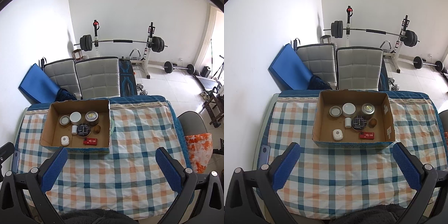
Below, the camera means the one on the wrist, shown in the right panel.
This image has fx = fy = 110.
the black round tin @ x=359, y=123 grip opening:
2.7 inches.
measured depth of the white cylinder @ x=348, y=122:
20.7 inches.
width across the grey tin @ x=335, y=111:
2.4 inches.
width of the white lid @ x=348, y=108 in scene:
2.6 inches.
